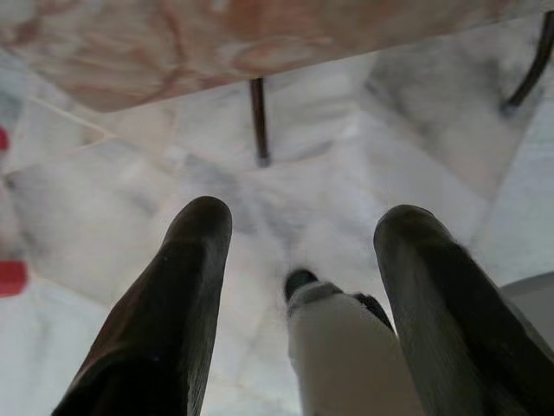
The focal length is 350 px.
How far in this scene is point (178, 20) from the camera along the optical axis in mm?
303

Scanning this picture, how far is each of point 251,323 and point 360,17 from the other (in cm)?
52.0

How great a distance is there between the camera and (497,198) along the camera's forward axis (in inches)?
25.77

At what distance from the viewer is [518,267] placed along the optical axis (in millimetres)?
642

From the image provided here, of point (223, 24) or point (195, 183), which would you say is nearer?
point (223, 24)

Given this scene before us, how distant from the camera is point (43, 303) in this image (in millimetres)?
673

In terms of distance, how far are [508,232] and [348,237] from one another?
295 millimetres

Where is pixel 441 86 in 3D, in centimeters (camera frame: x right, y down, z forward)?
(31.8, -23.6, 69.2)

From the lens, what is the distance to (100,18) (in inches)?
11.11

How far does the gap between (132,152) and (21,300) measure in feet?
1.165

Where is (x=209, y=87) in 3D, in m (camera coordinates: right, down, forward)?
(-0.084, -0.143, 0.423)

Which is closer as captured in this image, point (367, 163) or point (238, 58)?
point (238, 58)

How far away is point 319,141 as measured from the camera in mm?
671

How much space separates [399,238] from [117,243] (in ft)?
2.233

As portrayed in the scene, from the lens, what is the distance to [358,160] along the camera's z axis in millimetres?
667

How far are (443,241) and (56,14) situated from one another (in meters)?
0.321

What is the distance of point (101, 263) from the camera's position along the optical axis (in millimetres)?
674

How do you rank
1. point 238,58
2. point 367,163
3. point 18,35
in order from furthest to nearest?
1. point 367,163
2. point 238,58
3. point 18,35

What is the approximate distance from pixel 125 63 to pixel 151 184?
0.362 metres

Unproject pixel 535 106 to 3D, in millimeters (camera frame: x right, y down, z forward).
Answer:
(490, -191, 673)

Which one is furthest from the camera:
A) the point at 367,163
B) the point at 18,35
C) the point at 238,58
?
the point at 367,163

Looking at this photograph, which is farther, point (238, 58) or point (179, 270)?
point (238, 58)

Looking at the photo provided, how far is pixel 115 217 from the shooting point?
0.678 metres
